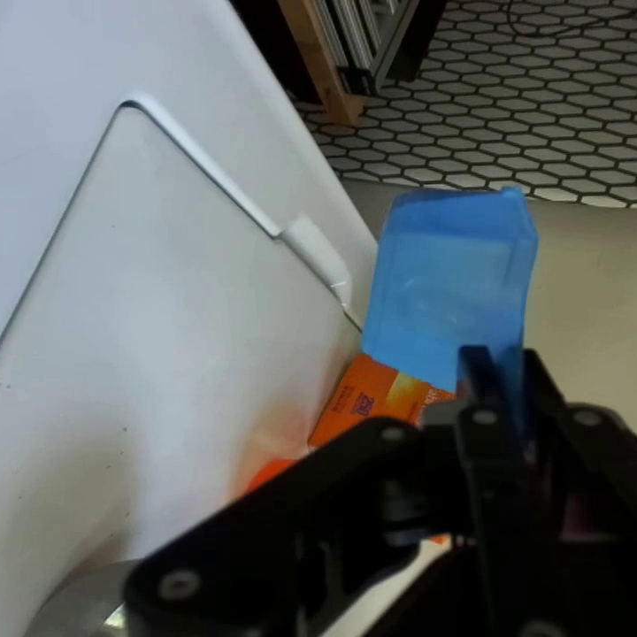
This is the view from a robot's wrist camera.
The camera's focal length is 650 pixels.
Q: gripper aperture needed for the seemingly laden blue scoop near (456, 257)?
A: 4.3 cm
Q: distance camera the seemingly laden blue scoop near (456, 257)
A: 17.6 cm
